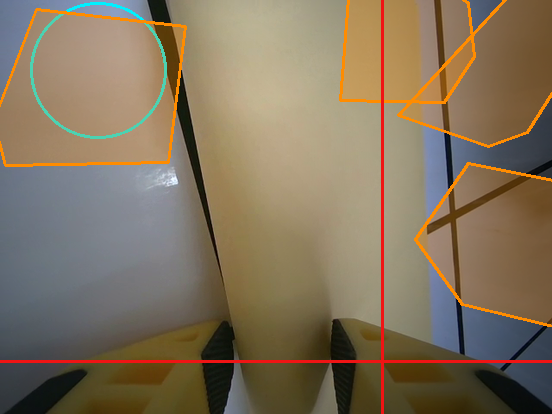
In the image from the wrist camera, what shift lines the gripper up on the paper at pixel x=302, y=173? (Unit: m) Right 0.006 metres, up 0.038 metres
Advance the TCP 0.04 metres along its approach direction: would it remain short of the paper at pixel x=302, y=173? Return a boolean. False
